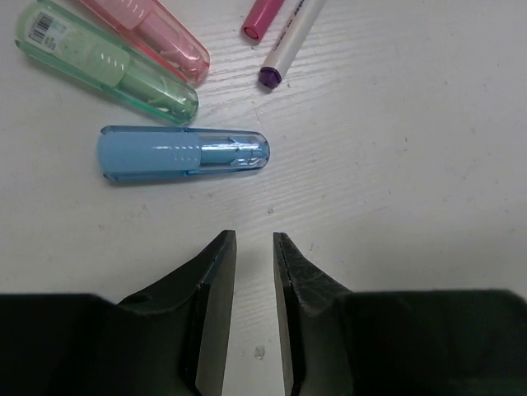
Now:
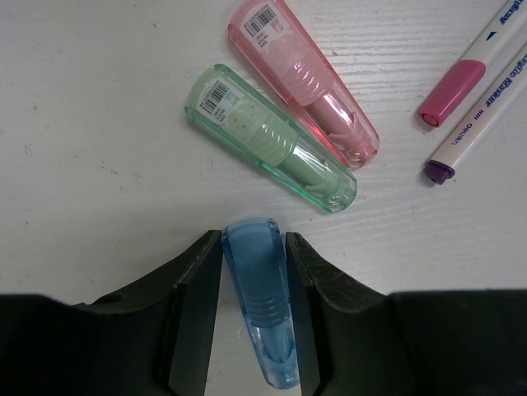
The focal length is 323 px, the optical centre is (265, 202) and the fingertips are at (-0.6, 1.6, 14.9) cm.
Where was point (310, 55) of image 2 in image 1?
out of view
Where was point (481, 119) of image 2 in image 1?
[291, 26]
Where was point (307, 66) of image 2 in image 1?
out of view
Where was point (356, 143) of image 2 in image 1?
[186, 57]
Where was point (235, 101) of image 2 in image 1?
[62, 29]
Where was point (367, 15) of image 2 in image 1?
out of view
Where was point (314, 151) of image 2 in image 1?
[150, 70]
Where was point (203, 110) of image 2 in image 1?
[33, 41]
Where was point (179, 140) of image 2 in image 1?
[22, 78]
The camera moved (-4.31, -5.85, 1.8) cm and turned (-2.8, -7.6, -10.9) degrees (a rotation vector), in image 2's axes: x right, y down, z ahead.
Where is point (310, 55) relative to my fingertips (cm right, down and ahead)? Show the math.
Same point in image 1: out of view, so can't triangulate
Depth by eye ≈ 13.3 cm
Right of the camera = (x - centre x) × depth / focal length = (310 - 265) × 13.3 / 323 = 1.9 cm
Down from the camera = (y - centre y) × depth / focal length = (55 - 202) × 13.3 / 323 = -6.1 cm
From the fingertips = (right, down, depth) - fingertips = (1.9, -6.1, 13.3) - (-0.6, 1.6, 14.9) = (2.5, -7.7, -1.6) cm
If I closed now, would that point be between the fingertips? no
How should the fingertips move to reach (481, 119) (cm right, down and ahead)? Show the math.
Same point in image 1: (291, 26)
Lens distortion: small
Without the rotation = (291, 26) rotated by (2.8, 7.6, 10.9) degrees = (373, 13)
Disparity in x = 373 - 481 = -108 px
Pixels from centre = 373 - 265 = 108 px
Depth = (focal length × move right - pixels from centre × move ahead) / disparity = (323 × (-4.31) - 108 × 1.8) / (-108) = (-1392.13 - 194.4) / (-108) = -1586.53 / (-108) = 14.7 cm
Right of the camera = (x - centre x) × depth / focal length = (481 - 265) × 14.7 / 323 = 9.8 cm
Down from the camera = (y - centre y) × depth / focal length = (119 - 202) × 14.7 / 323 = -3.8 cm
From the fingertips = (right, down, depth) - fingertips = (9.8, -3.8, 14.7) - (-0.6, 1.6, 14.9) = (10.4, -5.4, -0.2) cm
If I closed now, would that point be between the fingertips? no
